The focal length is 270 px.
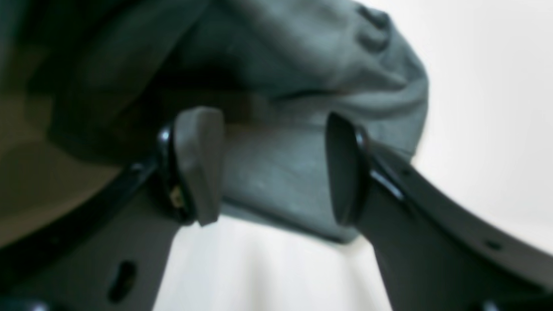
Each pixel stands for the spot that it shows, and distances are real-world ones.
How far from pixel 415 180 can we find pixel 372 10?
0.175m

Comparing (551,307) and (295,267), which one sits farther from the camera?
(295,267)

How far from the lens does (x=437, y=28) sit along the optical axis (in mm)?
217

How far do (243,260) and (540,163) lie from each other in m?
0.217

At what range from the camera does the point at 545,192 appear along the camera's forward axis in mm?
188

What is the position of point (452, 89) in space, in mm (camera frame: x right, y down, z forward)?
(131, -49, 203)

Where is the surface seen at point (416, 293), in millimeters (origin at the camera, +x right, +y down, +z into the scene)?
(34, 34, 67)

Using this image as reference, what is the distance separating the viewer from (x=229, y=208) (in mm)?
162

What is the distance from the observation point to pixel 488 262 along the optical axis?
0.049 meters

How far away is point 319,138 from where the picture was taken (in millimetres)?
166

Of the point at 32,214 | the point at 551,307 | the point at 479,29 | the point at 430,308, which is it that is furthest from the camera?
the point at 479,29

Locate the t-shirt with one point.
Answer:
[277,38]

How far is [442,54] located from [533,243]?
145 millimetres

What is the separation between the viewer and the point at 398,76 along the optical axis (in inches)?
6.96

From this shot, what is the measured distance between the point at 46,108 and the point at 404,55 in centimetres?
22.5

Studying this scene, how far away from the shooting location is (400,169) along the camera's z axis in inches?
3.10

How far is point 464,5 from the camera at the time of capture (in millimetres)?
225

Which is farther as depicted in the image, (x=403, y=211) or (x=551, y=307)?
(x=403, y=211)
